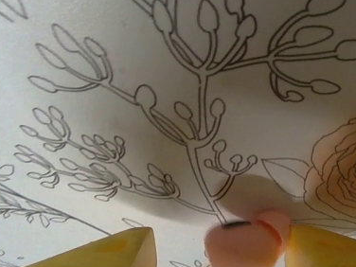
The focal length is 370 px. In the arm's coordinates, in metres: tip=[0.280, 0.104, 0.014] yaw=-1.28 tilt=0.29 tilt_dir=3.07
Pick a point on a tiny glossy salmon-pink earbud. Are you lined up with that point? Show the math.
Tiny glossy salmon-pink earbud: pixel (243, 253)
Going straight down, the gripper lands at: (220, 242)
Error right in the picture ~ 0.005 m
Error up in the picture ~ 0.007 m (measured parallel to the ground, though from here the point appears below the landing spot)
Picture right, in the arm's axes = (cos(yaw), sin(yaw)) = (cos(-1.28), sin(-1.28)) = (0.287, -0.958)
Picture up, in the arm's axes = (-sin(yaw), cos(yaw)) = (0.958, 0.287)
Move = error right * picture right + error up * picture up = 0.005 * (0.287, -0.958) + 0.007 * (0.958, 0.287) = (0.008, -0.003) m
Goal = tip + move = (0.280, 0.104) + (0.008, -0.003) = (0.288, 0.101) m
Distance to move = sqrt(0.008**2 + (-0.003)**2) = 0.009 m
Lined up (within 0.02 m)? 0.009 < 0.02, so yes
